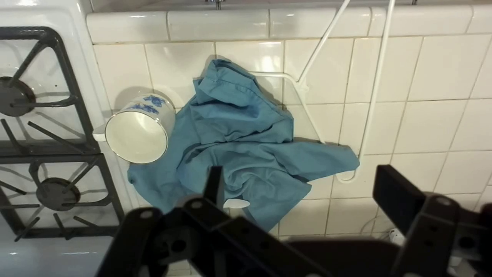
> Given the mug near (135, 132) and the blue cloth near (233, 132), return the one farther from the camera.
The blue cloth.
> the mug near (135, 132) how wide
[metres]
0.113 metres.
